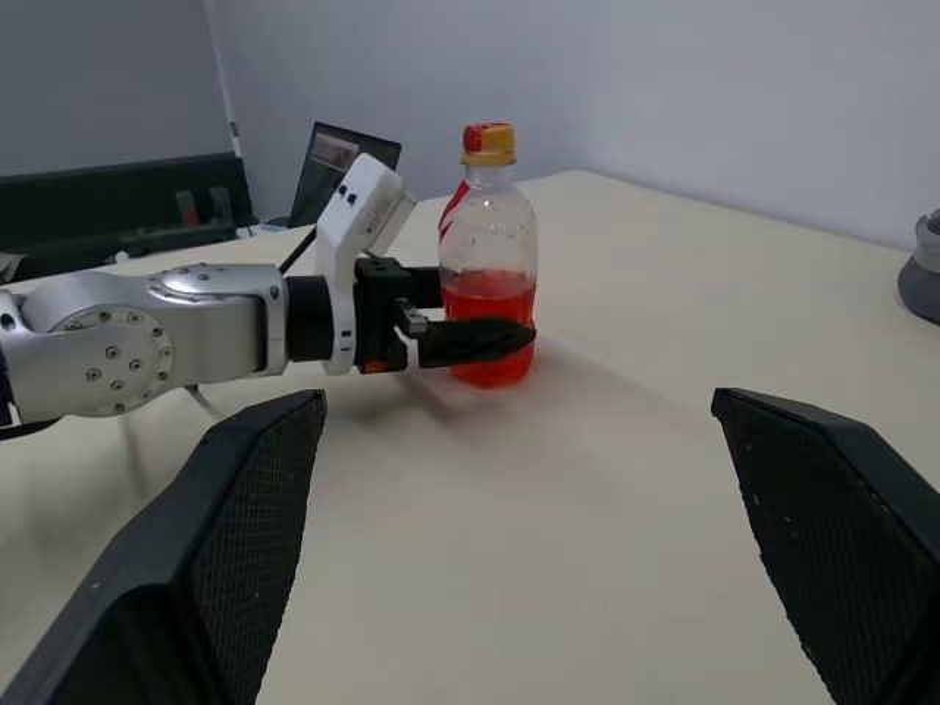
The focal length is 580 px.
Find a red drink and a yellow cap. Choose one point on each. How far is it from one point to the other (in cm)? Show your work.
Red drink: pixel (488, 293), depth ≈ 33.5 cm
Yellow cap: pixel (488, 143), depth ≈ 31.4 cm
Offset in the image plane ≈ 7.9 cm
Depth offset = 33.5 - 31.4 = 2.1 cm
Distance = √(offset in the image plane² + depth offset²) = √(7.9² + 2.1²) = 8.2 cm
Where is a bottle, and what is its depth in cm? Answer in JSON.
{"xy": [488, 228], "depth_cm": 32.2}
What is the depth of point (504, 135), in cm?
31.6
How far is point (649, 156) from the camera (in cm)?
81.1
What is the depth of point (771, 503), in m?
0.085
